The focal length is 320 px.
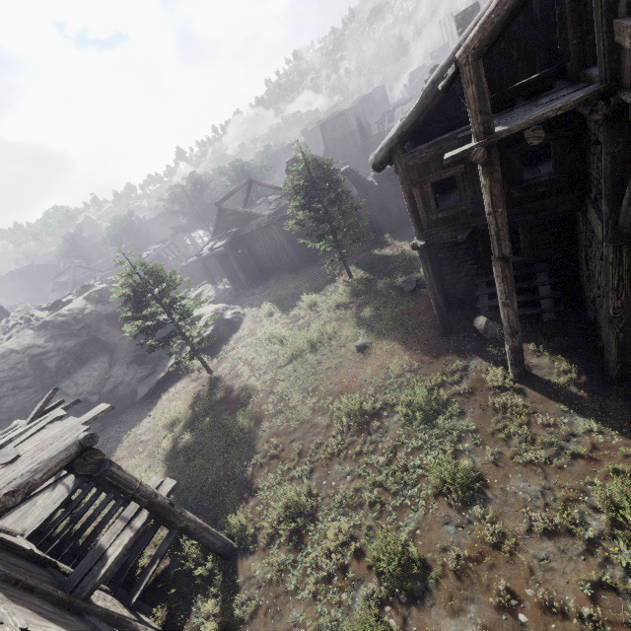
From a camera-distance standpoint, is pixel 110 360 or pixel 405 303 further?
pixel 110 360

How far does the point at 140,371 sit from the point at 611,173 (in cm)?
2324

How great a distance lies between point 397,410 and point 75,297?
2434 centimetres

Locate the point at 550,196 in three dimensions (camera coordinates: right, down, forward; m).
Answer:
(6.74, -3.41, 9.05)

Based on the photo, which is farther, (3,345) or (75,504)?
(3,345)

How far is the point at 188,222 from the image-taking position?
2092 inches

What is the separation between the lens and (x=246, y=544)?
9.20 metres

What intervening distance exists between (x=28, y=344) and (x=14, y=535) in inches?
571

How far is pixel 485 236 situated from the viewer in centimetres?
1249

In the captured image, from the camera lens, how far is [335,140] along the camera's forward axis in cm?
4294

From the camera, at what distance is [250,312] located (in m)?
24.9

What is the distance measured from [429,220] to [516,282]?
211 inches

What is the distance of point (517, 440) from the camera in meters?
8.53

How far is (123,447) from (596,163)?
21.1 m

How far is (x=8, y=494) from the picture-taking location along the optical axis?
569 cm

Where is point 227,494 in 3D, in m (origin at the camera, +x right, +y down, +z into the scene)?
(-3.09, 6.26, 11.03)

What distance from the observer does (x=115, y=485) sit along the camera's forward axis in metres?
7.06

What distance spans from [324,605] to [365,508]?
2.33 m

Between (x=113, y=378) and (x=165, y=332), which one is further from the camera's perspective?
(x=165, y=332)

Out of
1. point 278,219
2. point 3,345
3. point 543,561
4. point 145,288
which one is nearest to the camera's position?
point 543,561

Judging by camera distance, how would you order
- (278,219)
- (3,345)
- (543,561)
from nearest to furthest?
(543,561) < (3,345) < (278,219)

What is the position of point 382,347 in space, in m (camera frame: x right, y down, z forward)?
(3.03, 1.46, 14.38)

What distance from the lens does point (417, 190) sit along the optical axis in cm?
1040
